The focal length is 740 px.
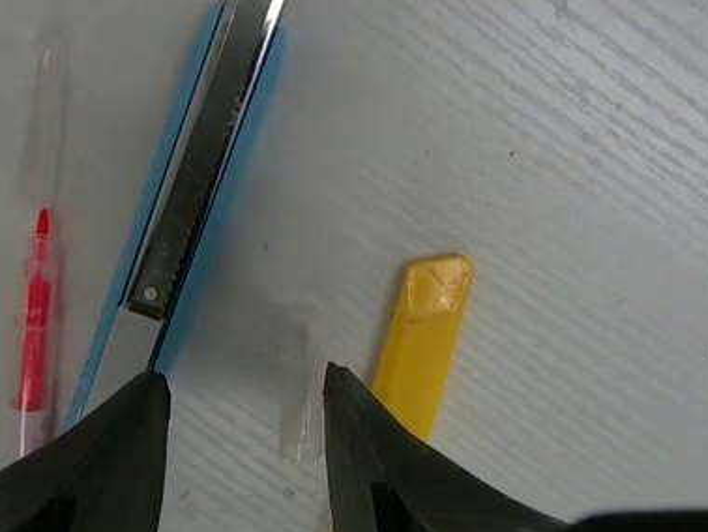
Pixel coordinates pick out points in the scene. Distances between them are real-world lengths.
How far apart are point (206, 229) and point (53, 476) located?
76mm

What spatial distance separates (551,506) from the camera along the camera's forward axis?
0.561 feet

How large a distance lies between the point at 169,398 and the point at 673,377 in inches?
4.18

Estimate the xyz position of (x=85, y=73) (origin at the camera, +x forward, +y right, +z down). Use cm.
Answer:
(14.6, -5.5, -3.9)

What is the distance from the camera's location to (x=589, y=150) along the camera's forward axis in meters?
0.151

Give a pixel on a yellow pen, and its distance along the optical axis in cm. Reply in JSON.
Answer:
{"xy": [409, 369], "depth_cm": 15.7}

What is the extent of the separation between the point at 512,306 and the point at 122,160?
0.087 metres

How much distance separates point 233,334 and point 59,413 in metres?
0.046

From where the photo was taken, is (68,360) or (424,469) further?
(68,360)

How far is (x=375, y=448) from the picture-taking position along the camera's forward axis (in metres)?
0.099

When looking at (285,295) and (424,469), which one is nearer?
(424,469)

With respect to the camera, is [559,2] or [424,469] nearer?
[424,469]

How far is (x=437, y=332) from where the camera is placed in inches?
6.14

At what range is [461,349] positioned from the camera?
161mm

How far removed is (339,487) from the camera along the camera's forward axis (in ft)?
0.370

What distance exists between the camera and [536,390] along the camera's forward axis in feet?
0.538

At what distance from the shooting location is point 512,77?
148 mm

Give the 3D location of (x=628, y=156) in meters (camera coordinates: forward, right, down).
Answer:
(0.152, 0.053, -0.021)

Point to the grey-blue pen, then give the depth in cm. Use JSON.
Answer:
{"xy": [203, 163], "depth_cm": 14.5}
